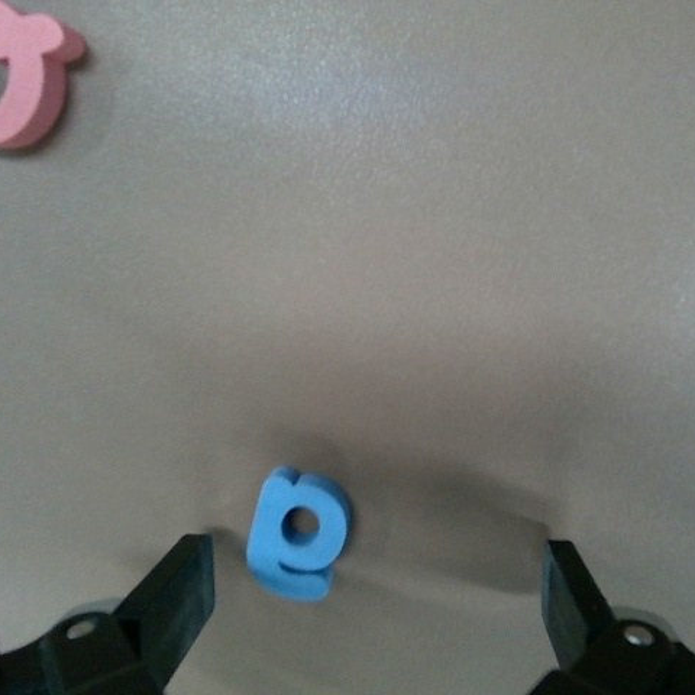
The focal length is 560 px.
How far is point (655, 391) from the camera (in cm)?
14.0
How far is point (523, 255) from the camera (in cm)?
13.4
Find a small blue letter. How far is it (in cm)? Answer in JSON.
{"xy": [291, 561], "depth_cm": 14.4}
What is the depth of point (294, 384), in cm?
14.2
